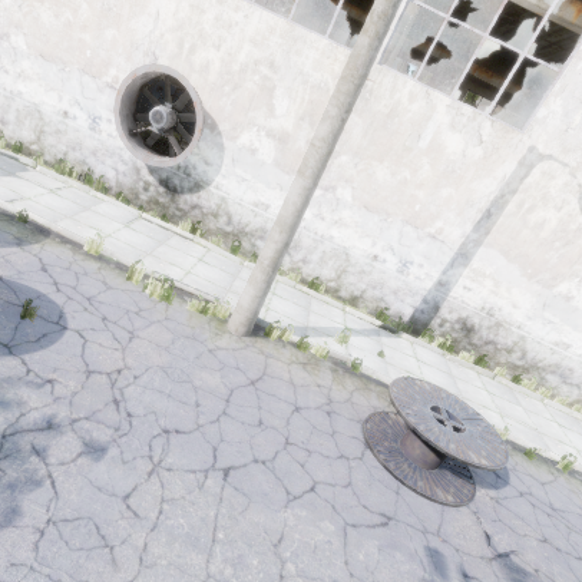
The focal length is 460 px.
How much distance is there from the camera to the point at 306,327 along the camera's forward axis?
1062 centimetres

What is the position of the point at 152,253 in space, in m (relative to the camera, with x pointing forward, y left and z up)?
(10.55, 3.25, 0.84)

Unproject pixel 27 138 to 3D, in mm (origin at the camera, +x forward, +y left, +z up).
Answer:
(12456, 7230, 4117)

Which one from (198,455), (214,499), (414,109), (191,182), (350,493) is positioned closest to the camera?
(214,499)

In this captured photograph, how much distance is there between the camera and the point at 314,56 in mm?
11461

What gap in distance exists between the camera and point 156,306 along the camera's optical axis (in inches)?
333

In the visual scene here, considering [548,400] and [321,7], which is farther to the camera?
[321,7]

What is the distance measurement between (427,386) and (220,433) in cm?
410

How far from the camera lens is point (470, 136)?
38.7ft

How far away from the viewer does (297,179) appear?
26.0 feet

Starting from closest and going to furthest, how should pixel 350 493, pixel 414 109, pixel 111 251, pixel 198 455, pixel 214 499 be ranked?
pixel 214 499 → pixel 198 455 → pixel 350 493 → pixel 111 251 → pixel 414 109

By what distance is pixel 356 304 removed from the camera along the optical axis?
13336 millimetres

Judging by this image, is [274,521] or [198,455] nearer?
[274,521]

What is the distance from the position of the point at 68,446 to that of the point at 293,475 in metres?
2.94

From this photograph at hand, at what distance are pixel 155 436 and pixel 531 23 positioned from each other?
23.3 m

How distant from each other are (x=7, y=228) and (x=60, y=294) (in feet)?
7.79

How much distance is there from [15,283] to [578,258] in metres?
12.8

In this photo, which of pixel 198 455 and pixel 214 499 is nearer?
pixel 214 499

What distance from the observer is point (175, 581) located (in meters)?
3.96

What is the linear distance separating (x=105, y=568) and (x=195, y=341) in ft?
14.7

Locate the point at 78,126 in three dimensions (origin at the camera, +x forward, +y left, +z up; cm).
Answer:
(1227, 570, 428)

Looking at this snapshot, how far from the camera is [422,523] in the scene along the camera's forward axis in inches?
249

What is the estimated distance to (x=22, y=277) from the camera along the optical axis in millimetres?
7318
